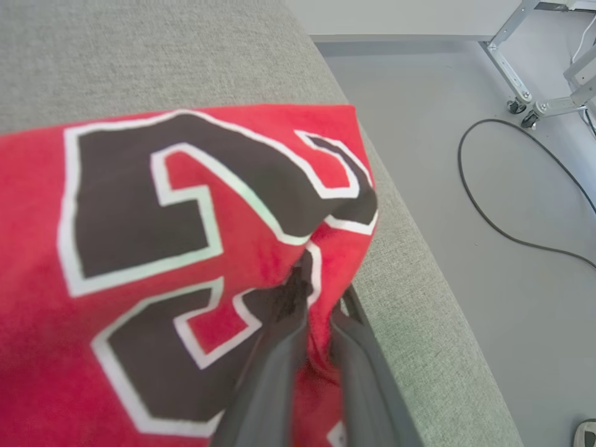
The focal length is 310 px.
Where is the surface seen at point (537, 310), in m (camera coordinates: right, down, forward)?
(0.358, 0.130, 0.433)

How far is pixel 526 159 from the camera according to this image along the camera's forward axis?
1.770 ft

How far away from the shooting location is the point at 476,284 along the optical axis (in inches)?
16.91

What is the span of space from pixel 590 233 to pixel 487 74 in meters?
0.378

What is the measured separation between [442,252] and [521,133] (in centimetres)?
32.9

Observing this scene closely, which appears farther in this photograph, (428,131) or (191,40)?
(428,131)

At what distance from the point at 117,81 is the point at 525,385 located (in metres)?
0.551

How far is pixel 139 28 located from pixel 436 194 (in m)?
0.443

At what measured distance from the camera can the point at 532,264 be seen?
0.460 m

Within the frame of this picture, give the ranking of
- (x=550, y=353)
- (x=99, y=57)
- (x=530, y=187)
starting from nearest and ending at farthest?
(x=99, y=57) → (x=550, y=353) → (x=530, y=187)

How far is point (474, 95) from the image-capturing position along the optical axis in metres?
0.591

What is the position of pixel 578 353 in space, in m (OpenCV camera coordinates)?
(0.417, 0.194, 0.423)

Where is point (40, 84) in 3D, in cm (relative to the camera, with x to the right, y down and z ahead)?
(-13.3, -7.2, 16.0)

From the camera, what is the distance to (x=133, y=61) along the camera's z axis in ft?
0.601

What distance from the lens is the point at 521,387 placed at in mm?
390

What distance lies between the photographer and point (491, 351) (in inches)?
15.82

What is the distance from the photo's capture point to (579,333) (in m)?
0.434

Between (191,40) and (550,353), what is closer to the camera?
(191,40)

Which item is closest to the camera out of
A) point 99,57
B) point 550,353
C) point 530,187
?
point 99,57

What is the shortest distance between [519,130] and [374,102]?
0.946 feet

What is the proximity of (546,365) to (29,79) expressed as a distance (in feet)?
2.012

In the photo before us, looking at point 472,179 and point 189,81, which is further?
point 472,179

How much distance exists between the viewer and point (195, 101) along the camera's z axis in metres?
0.180
